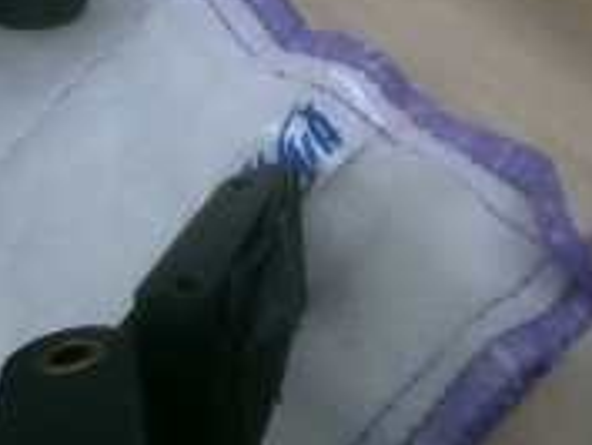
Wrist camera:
d_depth(the surface at [550, 28], the surface at [433, 118]) = 1.1 inches.
distance camera to the surface at [185, 61] = 4.4 inches.
the surface at [128, 356]/the surface at [489, 222] closer to camera = The surface at [128, 356].
real distance the surface at [128, 356] to the surface at [550, 28] = 3.7 inches.
the surface at [282, 11] range from camera = 4.3 inches.
